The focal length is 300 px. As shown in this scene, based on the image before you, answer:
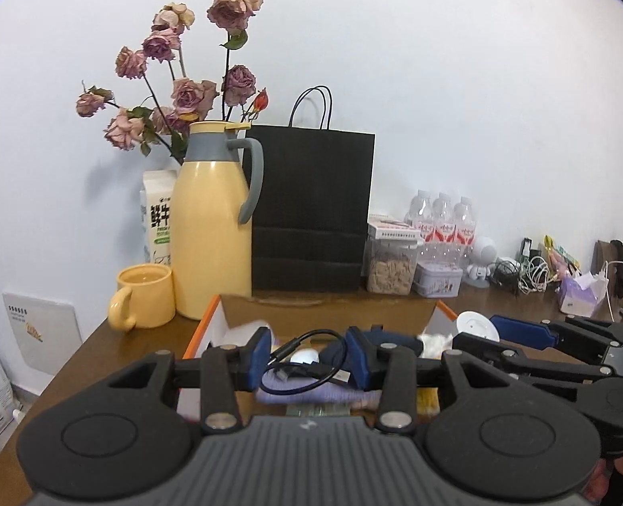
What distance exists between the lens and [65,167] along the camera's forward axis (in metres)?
0.590

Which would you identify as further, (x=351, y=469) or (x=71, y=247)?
(x=71, y=247)

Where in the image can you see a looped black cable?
(308, 373)

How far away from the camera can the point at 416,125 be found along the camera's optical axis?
0.650 meters

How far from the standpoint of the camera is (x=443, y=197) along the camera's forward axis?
0.683 m

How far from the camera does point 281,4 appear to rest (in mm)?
536

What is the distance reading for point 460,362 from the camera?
0.086m

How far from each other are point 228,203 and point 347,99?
0.401 meters

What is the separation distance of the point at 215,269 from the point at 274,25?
1.906ft

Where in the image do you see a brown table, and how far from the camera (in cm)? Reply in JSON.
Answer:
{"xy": [91, 353], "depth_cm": 31.7}

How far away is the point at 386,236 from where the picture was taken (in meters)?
0.550

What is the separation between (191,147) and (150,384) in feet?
1.381

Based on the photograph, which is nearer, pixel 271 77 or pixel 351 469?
pixel 351 469

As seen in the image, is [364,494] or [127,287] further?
[127,287]

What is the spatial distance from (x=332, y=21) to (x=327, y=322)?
2.206 feet

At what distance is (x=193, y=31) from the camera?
0.533 metres

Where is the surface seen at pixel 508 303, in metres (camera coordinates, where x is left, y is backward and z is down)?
(-0.482, -0.608, 0.119)

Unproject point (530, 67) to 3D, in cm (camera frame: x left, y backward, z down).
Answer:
(-68.3, -60.5, -58.4)

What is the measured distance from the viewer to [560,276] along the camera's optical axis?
26.62 inches
